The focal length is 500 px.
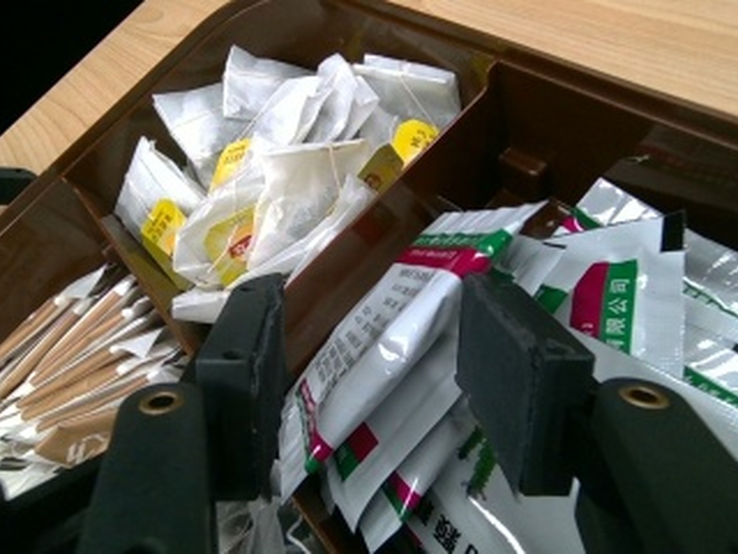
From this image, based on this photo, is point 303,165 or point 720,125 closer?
point 720,125

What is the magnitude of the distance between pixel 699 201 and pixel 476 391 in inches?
3.48

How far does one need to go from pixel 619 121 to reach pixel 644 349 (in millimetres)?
60

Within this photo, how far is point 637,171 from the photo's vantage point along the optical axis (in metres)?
0.143

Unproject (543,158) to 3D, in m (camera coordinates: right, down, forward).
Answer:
(0.057, -0.039, 0.169)

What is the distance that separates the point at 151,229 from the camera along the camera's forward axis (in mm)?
198

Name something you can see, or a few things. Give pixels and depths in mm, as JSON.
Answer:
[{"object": "white packet", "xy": [386, 347], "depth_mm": 127}]

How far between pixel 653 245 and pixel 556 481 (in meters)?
0.072

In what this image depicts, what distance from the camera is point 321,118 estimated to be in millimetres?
178

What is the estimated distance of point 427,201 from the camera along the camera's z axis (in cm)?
16.3

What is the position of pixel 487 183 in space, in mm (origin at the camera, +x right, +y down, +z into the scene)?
(42, -33, 182)

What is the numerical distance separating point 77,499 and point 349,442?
75 millimetres

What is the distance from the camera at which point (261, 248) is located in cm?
16.4

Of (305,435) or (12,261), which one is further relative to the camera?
(12,261)

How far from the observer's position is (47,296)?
21.6 cm

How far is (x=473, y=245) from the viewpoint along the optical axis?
130 millimetres

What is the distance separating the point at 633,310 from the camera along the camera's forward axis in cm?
11.9

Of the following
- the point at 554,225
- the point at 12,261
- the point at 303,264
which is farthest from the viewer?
the point at 12,261
